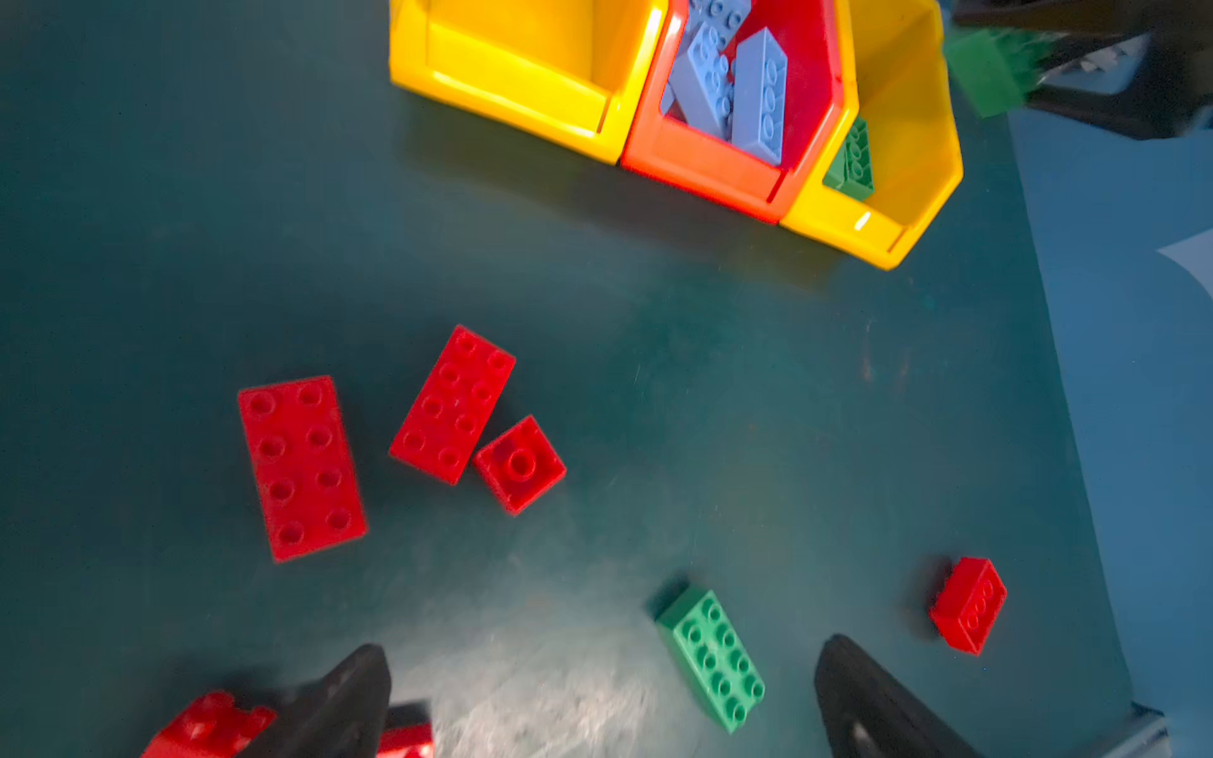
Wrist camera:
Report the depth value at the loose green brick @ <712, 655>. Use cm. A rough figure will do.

23 cm

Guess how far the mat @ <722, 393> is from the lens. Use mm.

282 mm

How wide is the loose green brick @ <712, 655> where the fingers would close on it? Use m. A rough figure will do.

0.03 m

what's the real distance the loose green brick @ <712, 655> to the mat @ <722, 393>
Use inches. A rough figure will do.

6 in

